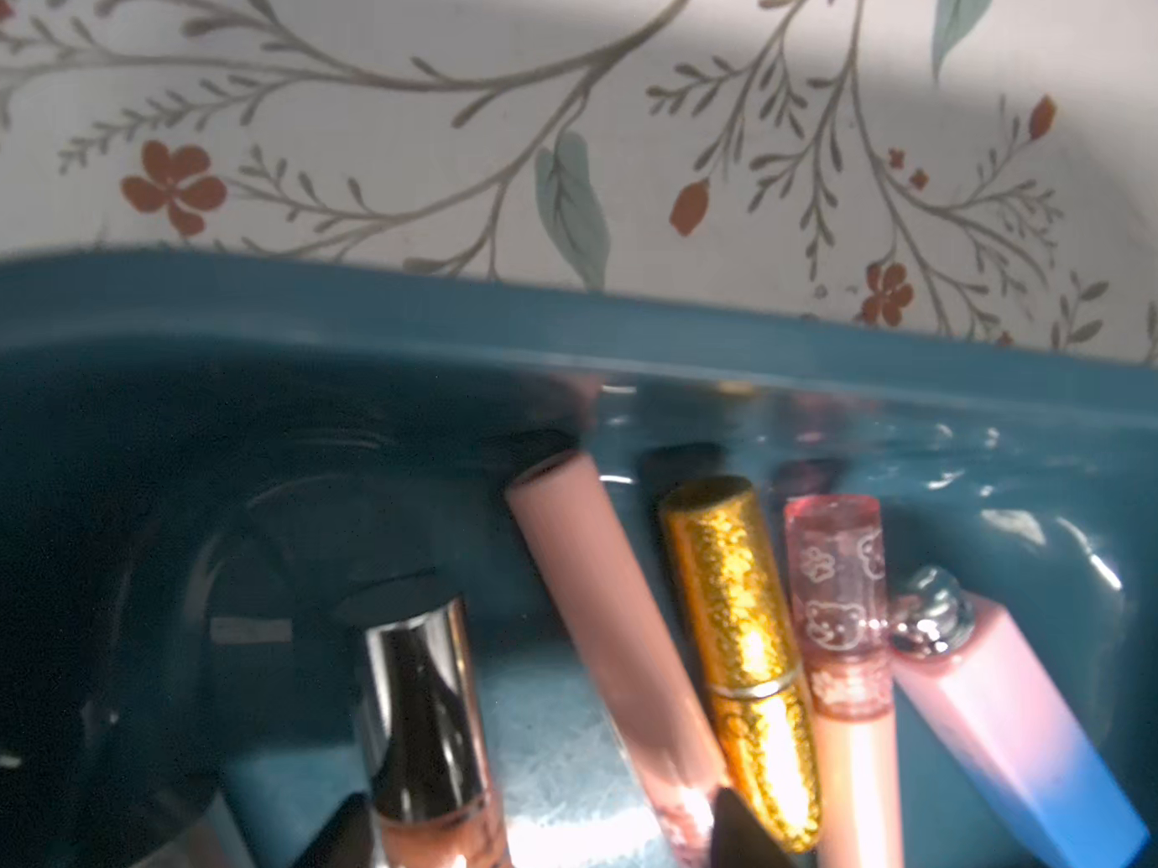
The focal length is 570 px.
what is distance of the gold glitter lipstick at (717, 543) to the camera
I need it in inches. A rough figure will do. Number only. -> 4
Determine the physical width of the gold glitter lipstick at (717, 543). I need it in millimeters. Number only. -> 17
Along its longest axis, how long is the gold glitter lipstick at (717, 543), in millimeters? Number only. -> 69
